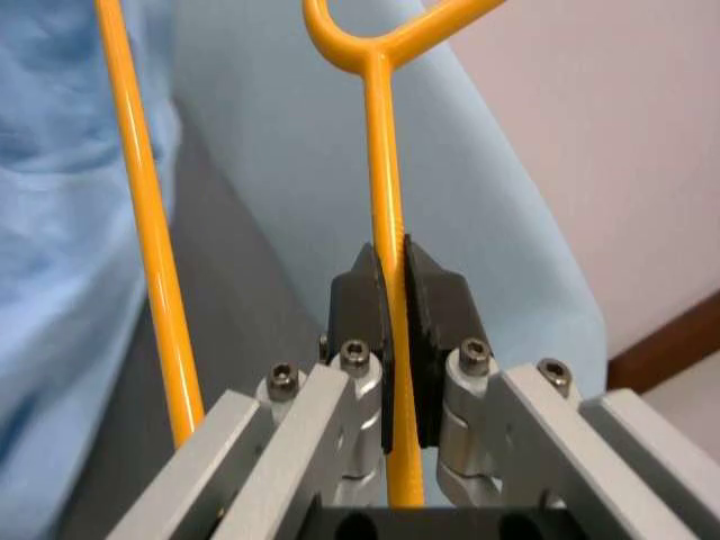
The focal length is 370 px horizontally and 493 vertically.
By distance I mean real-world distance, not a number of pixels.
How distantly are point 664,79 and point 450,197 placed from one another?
31.7cm

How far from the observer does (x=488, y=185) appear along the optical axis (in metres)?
0.513

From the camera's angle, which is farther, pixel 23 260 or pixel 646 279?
pixel 646 279

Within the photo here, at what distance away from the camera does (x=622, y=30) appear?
1.666 feet

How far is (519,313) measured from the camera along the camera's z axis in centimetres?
51.1

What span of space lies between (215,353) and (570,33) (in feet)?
1.943

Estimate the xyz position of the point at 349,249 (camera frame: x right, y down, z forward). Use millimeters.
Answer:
(-11, -26, 575)

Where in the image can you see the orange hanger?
(383, 203)

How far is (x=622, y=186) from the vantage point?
1.779ft

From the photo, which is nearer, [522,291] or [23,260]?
[23,260]

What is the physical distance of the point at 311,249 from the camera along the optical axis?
0.594m

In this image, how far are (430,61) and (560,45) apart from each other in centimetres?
20.2

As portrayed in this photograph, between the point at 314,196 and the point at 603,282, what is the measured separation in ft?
1.546

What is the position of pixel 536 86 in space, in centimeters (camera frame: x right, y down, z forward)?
(27.7, -21.4, 55.9)

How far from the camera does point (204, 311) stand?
44.3cm

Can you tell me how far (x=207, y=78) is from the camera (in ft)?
1.953

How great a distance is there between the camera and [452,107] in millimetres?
515
